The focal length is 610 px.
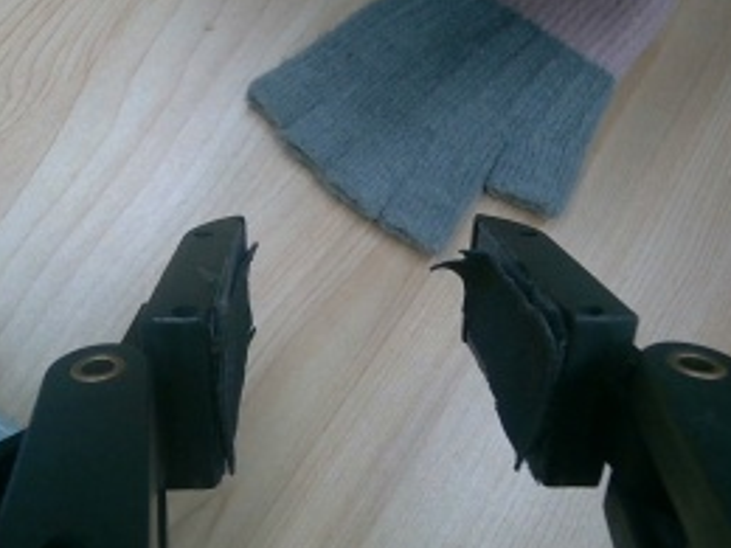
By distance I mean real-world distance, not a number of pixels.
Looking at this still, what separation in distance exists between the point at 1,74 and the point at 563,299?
22.0 centimetres

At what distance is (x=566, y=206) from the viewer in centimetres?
23.1

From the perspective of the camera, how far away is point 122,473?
0.192 ft

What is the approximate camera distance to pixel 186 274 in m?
0.090

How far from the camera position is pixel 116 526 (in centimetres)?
5.3

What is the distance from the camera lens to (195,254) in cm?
9.6

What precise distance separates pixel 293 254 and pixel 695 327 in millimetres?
143

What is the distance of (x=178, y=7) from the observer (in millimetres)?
236

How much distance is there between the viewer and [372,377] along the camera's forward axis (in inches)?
7.75

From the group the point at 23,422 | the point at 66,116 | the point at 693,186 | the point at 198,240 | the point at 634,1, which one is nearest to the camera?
the point at 198,240

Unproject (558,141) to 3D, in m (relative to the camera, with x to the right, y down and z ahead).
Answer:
(0.073, -0.051, 0.240)

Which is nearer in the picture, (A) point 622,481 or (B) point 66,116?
(A) point 622,481

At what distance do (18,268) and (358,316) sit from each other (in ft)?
0.368

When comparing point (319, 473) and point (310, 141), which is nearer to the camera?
point (319, 473)

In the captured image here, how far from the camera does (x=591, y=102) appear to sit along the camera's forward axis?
24.9cm

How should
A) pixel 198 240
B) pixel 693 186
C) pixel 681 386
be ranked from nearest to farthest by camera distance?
pixel 681 386 < pixel 198 240 < pixel 693 186

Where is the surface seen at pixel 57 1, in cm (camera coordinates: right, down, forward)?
(-12.0, -10.7, 22.9)

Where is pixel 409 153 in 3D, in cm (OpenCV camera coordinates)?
(1.6, -4.4, 22.6)

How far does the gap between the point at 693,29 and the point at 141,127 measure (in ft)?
0.769

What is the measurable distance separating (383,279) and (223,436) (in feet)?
0.424

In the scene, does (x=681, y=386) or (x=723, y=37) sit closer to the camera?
(x=681, y=386)

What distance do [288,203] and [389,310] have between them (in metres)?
0.051

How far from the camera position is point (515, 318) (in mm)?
94
